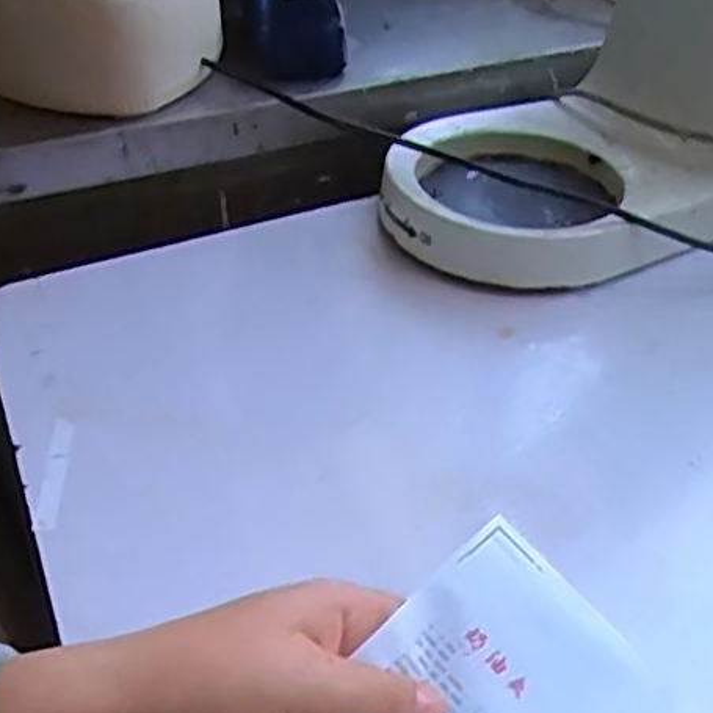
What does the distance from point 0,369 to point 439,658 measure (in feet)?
1.010

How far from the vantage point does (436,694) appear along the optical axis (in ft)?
1.106

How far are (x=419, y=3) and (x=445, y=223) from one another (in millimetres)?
356

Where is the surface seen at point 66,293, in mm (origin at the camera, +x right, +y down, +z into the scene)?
(-188, -41, 587)

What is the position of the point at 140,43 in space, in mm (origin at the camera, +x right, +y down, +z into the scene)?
(-157, -227, 648)

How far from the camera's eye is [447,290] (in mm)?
601

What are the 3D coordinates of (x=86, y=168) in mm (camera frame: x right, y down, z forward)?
(-187, -130, 623)

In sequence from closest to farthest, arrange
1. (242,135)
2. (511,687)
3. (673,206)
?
(511,687), (673,206), (242,135)

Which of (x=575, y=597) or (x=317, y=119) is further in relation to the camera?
(x=317, y=119)

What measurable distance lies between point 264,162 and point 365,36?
0.154 m

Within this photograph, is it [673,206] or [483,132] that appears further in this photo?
[483,132]

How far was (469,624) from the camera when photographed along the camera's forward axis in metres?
0.353

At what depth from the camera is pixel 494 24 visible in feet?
2.743

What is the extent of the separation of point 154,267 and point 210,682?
38.2 centimetres

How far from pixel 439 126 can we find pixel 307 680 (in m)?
0.500

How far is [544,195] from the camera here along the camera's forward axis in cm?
66.2

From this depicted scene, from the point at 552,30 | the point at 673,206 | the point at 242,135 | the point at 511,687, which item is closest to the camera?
the point at 511,687

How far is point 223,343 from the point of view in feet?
1.951

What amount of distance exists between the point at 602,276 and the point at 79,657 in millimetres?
414

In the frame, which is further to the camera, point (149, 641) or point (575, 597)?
point (575, 597)

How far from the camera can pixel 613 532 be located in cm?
44.4

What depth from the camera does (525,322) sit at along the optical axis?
57.0cm

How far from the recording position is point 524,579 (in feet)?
1.208
